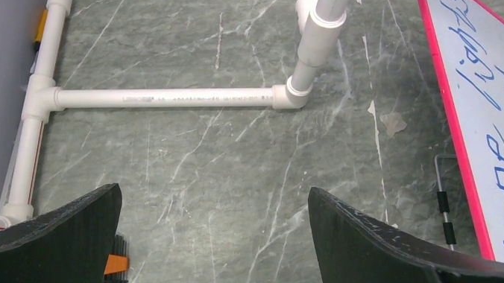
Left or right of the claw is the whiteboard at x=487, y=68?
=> right
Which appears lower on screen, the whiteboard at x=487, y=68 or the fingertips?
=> the fingertips
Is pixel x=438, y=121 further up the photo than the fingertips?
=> yes
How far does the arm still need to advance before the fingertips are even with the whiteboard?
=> around 202 mm
